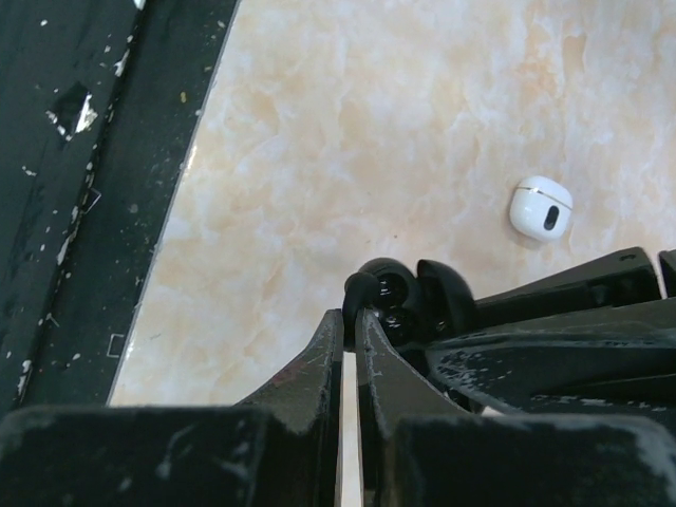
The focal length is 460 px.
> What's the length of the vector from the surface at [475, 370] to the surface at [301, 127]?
roughly 0.177m
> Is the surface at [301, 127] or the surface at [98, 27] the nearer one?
the surface at [98, 27]
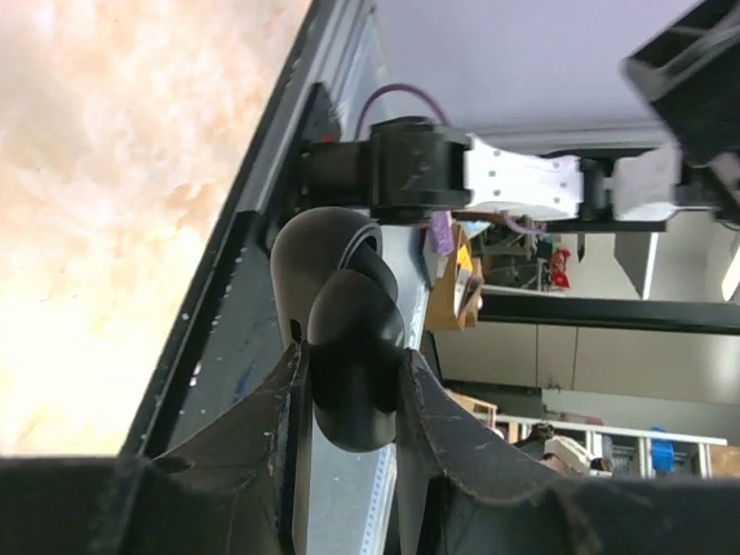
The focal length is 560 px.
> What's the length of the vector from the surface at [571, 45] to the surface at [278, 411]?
roughly 0.722m
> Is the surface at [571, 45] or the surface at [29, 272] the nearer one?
the surface at [29, 272]
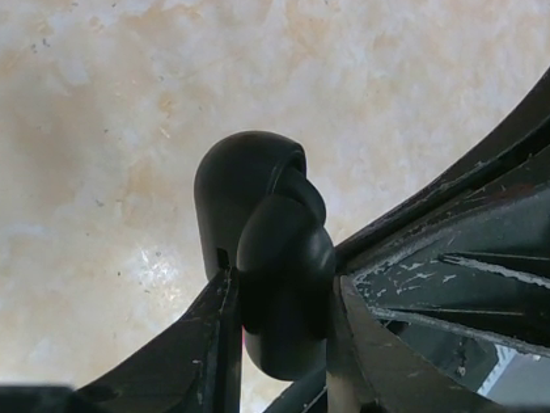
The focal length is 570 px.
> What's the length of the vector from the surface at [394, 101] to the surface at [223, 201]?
roughly 0.360m
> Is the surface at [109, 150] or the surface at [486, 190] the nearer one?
the surface at [486, 190]
